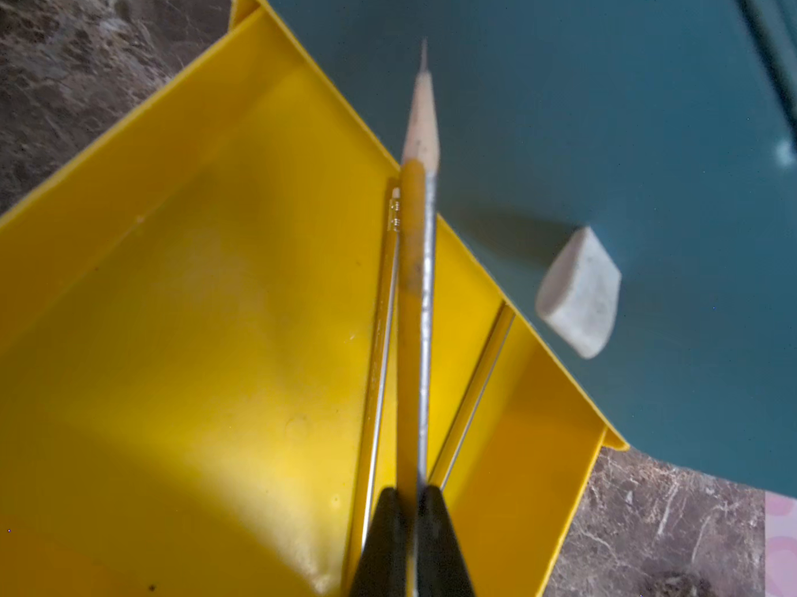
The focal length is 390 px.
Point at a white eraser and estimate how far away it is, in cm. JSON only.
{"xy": [579, 290], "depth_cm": 7.9}
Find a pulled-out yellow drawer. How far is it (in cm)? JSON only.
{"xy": [117, 373], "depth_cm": 13.1}
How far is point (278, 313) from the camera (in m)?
0.158
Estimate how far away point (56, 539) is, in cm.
12.1
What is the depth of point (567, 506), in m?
0.147
